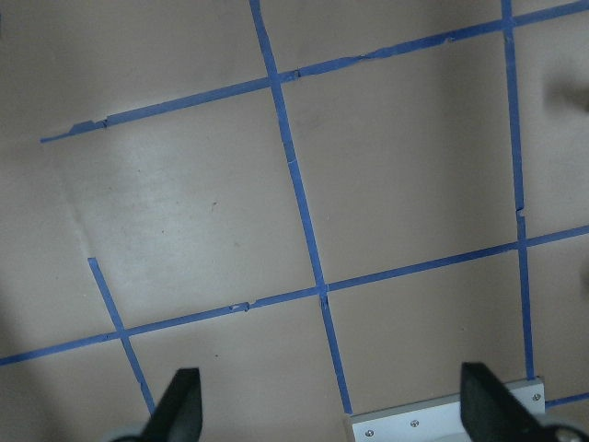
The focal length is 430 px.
Which is closest to the camera between the point at (569, 75) and the point at (322, 374)? Tell me briefly.
=> The point at (569, 75), I think.
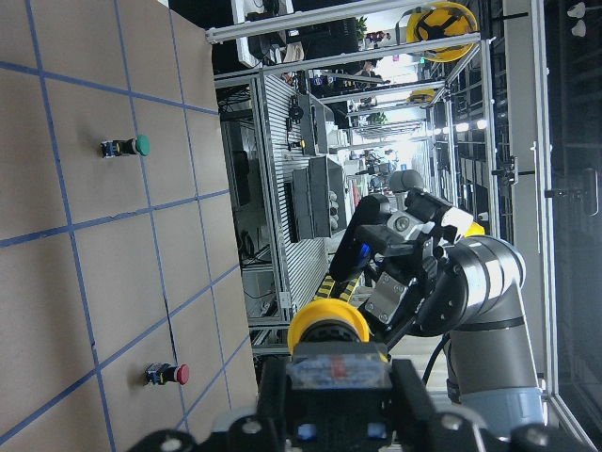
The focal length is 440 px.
Which is closest to the camera between the point at (282, 170) and the point at (22, 339)? Tell me briefly.
=> The point at (22, 339), I think.
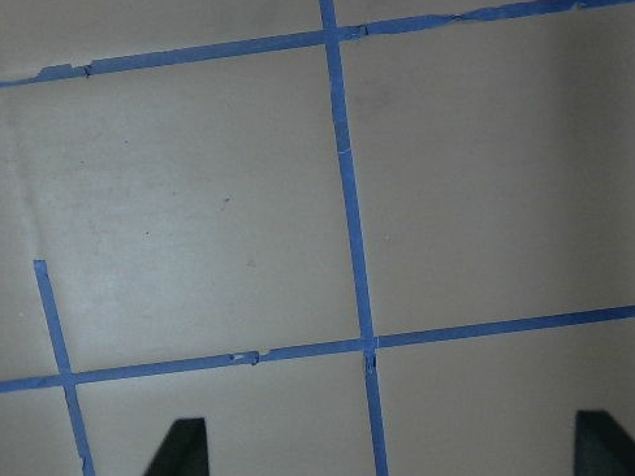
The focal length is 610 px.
Which is closest to the camera between the point at (407, 150) and the point at (191, 448)? Tell me briefly.
=> The point at (191, 448), I think.
